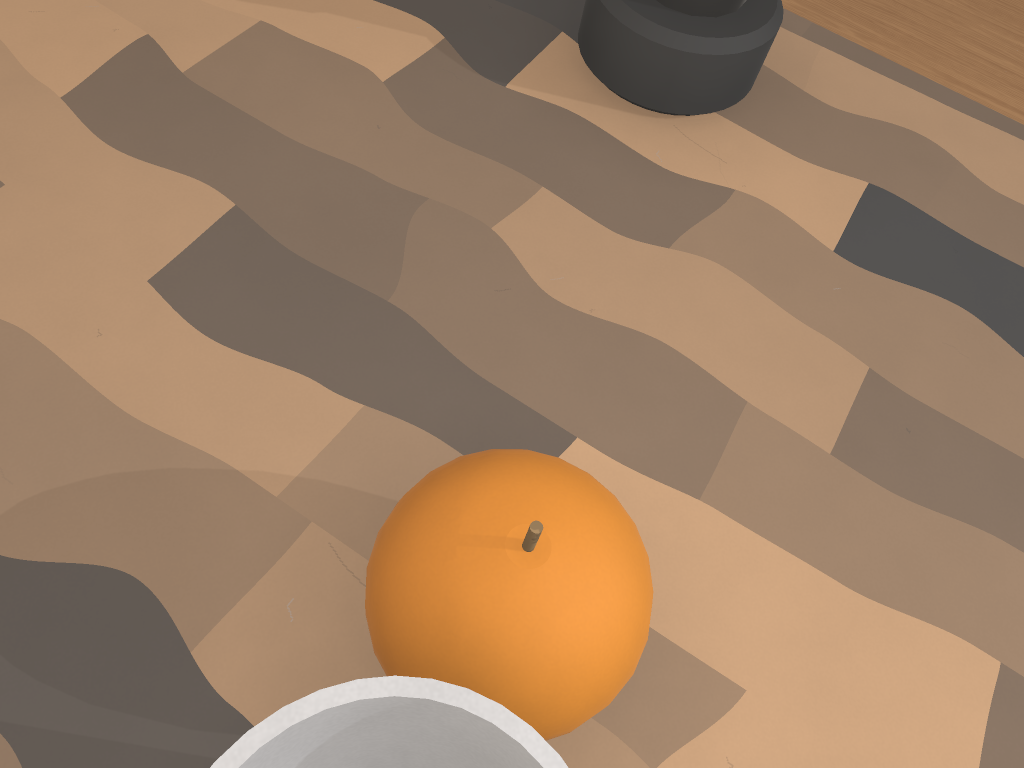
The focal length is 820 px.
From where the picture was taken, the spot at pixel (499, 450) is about eighteen centimetres away.
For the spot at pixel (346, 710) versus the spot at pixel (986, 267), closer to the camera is the spot at pixel (346, 710).
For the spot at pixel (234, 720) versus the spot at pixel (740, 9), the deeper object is the spot at pixel (740, 9).
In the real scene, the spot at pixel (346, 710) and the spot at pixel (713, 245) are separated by twenty-one centimetres, point to point.
